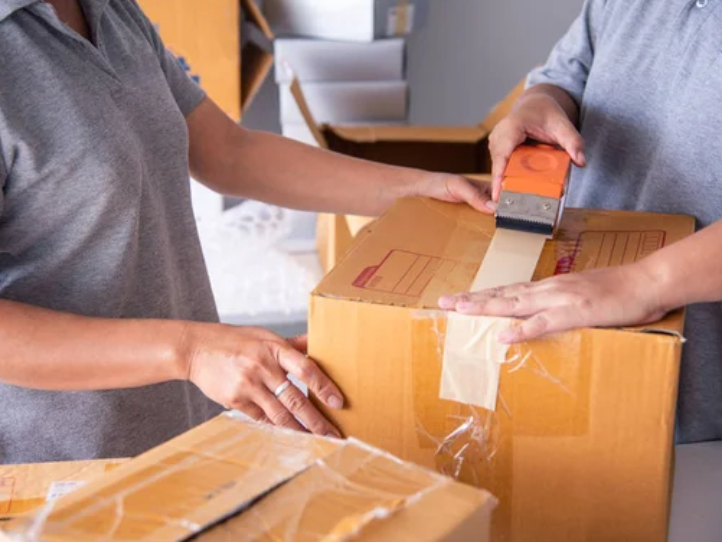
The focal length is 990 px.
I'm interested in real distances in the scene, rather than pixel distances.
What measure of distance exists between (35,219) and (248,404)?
0.29 meters

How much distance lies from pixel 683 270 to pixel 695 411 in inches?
12.9

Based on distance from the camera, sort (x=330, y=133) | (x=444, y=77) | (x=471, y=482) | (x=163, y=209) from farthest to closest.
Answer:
(x=444, y=77), (x=330, y=133), (x=163, y=209), (x=471, y=482)

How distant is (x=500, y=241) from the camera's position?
39.5 inches

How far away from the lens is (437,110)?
260 centimetres

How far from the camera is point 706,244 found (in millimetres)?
911

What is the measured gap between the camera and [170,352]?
95cm

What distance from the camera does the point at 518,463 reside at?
86 cm

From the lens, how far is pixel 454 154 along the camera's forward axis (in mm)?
2151

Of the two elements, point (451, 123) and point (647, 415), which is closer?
point (647, 415)

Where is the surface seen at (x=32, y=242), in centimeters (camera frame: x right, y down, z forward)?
(-34, -3, 102)

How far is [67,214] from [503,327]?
18.7 inches

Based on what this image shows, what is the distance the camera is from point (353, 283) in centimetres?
90

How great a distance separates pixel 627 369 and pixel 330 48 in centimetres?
150

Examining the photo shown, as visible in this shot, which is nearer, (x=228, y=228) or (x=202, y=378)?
(x=202, y=378)

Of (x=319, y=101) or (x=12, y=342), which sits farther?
(x=319, y=101)

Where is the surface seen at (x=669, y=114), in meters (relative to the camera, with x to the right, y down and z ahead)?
(0.36, -0.18, 1.16)

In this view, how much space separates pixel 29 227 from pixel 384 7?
4.23 feet

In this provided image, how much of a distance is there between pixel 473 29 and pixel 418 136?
561 millimetres

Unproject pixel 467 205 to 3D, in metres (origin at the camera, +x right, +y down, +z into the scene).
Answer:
(0.12, -0.08, 1.14)

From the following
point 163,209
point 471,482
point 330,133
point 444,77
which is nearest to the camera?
point 471,482

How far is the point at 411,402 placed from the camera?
0.88 m

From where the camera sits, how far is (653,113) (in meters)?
1.19
